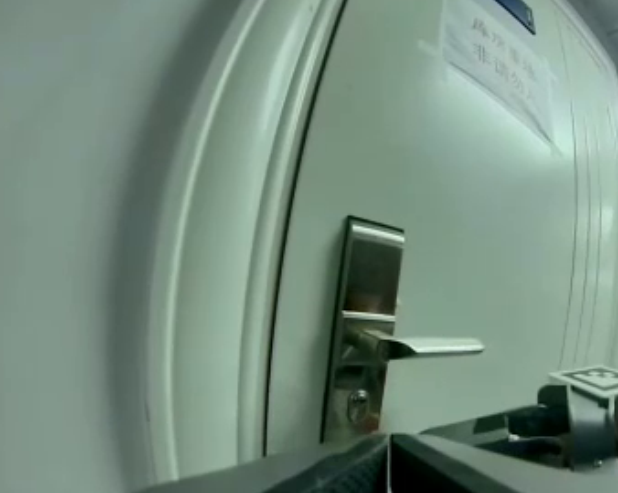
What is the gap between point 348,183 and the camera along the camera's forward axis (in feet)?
0.984

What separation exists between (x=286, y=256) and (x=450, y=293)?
21.2cm

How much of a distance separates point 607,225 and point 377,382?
777 millimetres

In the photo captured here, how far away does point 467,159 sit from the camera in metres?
0.348

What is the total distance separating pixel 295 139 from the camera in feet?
0.960

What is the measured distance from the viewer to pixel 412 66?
0.340 metres

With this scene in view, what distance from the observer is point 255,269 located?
10.53 inches

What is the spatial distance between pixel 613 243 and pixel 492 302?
590mm

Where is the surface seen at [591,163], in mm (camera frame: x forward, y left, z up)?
(471, -684, 259)

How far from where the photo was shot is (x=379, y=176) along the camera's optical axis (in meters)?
0.310

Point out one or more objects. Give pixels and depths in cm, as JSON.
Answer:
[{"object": "lock plate", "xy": [370, 318], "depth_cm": 27.8}]

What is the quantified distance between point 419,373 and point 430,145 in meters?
0.297

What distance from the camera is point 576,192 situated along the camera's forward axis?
0.434 metres

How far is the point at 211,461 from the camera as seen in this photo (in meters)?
0.223

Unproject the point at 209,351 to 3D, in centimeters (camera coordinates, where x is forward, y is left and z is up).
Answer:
(23.8, 9.2, -9.0)

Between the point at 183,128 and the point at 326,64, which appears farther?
the point at 326,64

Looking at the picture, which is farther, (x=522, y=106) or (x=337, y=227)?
(x=522, y=106)

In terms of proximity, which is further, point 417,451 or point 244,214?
point 244,214
